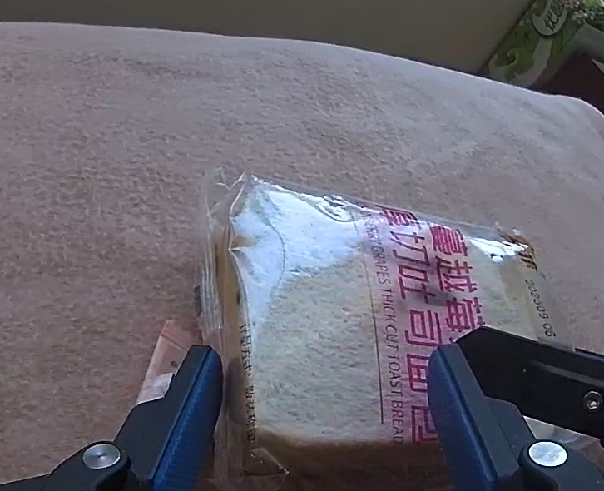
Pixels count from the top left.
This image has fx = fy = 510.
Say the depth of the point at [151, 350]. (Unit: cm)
13.8 cm
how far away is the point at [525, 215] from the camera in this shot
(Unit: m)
0.249 m
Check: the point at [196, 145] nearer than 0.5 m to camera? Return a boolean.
true
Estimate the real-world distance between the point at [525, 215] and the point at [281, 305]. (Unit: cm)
17.6 cm
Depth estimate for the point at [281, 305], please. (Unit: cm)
12.4 cm
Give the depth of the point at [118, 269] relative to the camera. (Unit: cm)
14.8 cm
